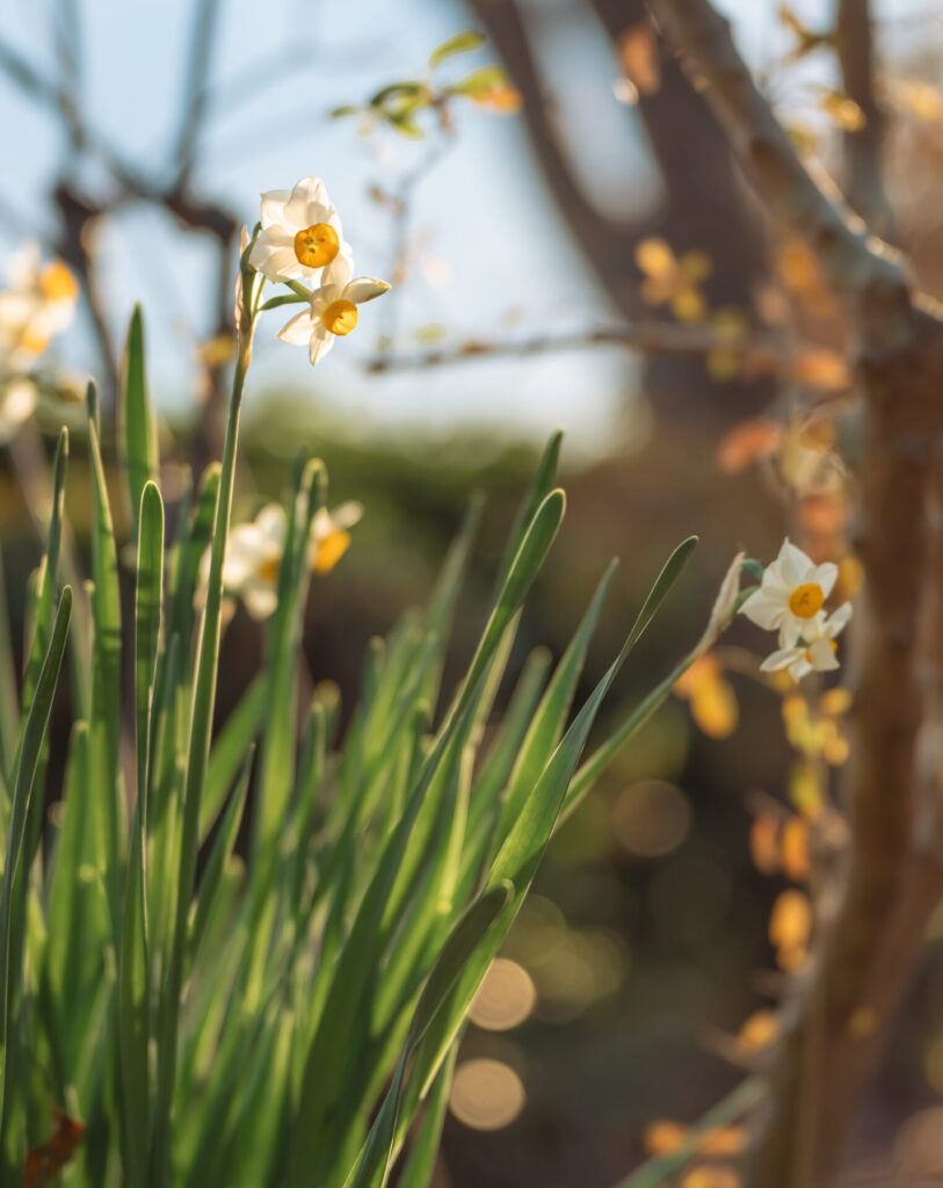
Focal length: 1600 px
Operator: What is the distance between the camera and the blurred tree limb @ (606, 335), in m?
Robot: It's about 0.855 meters away.
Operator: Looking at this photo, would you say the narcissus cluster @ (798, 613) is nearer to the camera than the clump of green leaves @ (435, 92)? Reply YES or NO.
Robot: YES.
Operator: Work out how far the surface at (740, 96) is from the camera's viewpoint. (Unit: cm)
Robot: I'd estimate 70.6 centimeters.
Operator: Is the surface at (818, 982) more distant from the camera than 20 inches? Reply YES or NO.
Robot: YES.
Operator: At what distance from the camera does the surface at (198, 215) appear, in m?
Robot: It's roughly 0.857 meters from the lens.
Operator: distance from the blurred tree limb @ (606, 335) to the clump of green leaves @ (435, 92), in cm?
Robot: They're about 16.1 centimeters apart.
